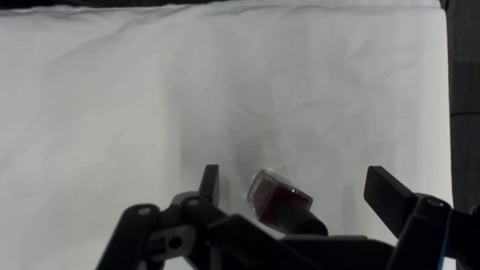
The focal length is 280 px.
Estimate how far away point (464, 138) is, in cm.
127.5
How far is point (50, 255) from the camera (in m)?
0.189
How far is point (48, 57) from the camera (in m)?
0.179
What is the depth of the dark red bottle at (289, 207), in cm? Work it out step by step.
Actual span ~ 2.8 cm
Opposite edges: (277, 230), (299, 190)
Span in the image = sqrt((299 - 277)**2 + (230 - 190)**2) = 46 px
Depth = focal length * actual span / span in the image = 280 * 2.8 / 46 = 17.0 cm
